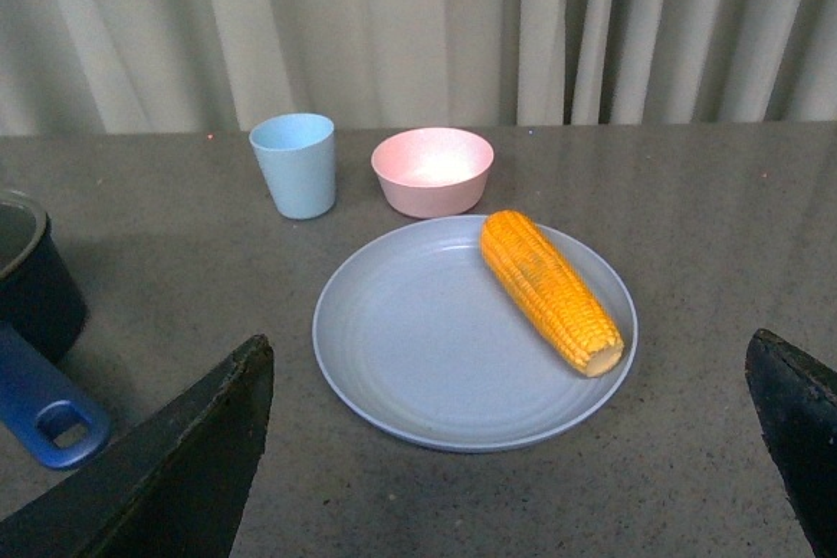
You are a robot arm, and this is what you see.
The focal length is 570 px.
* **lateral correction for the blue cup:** Left
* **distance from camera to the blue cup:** 504 mm
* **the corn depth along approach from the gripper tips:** 259 mm
